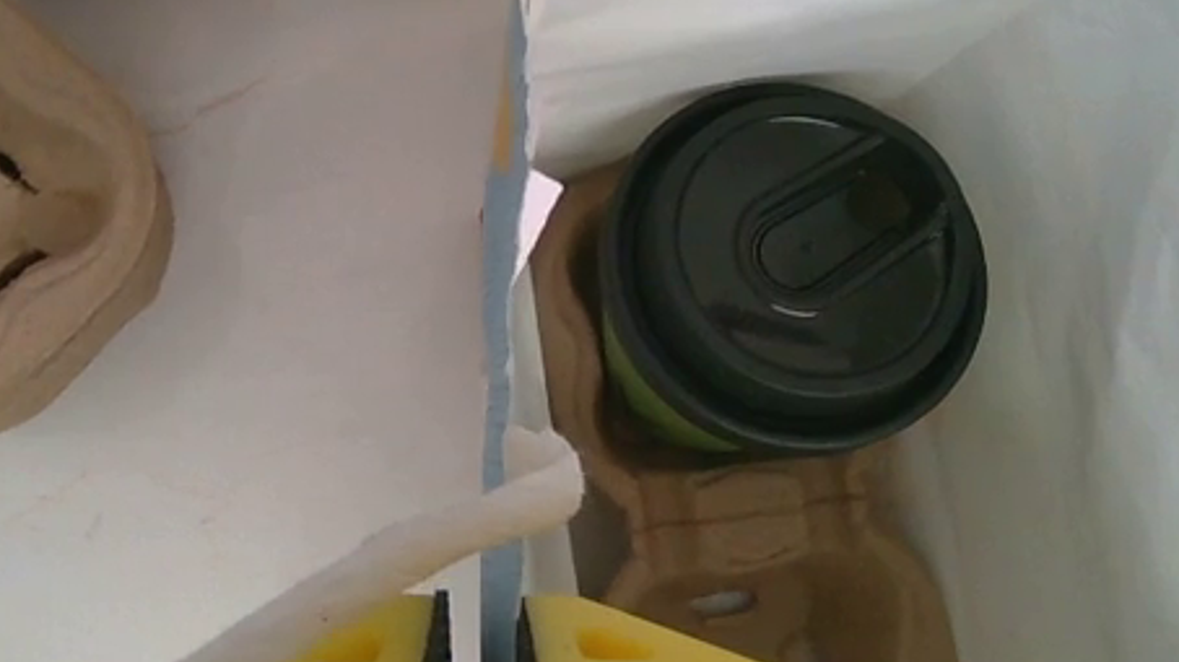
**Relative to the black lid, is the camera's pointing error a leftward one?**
yes

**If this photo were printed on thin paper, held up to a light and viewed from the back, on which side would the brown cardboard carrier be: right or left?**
left

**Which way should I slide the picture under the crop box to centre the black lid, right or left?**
left

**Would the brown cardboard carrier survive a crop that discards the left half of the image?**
yes

